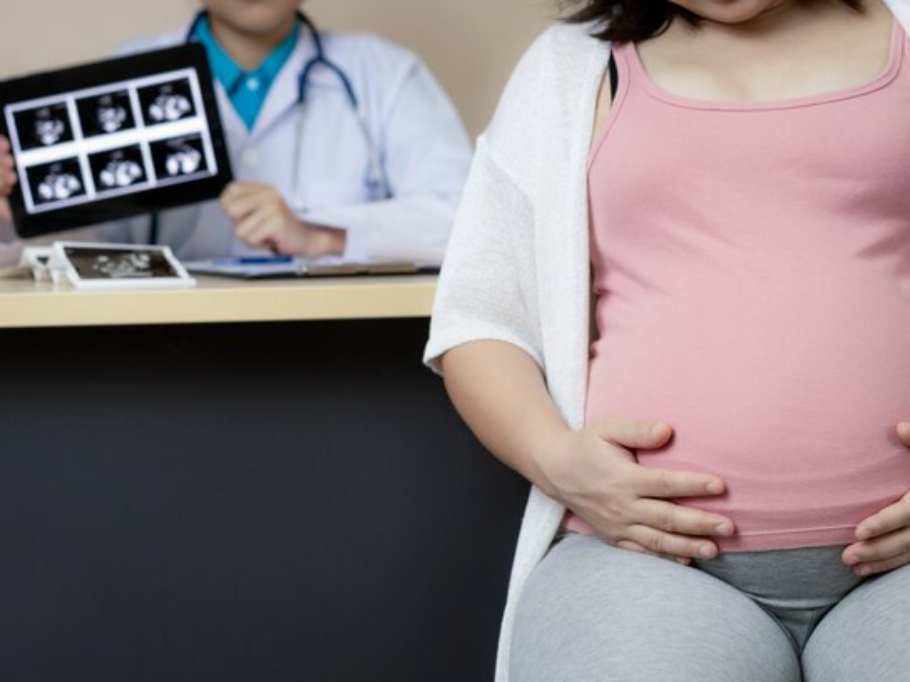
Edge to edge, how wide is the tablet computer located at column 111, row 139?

24 cm.

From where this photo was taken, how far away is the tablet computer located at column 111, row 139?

268 cm.

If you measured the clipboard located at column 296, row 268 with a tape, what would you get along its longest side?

28 cm.

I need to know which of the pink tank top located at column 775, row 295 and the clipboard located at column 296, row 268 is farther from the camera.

The clipboard.

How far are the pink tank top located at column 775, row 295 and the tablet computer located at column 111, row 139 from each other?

101 cm.

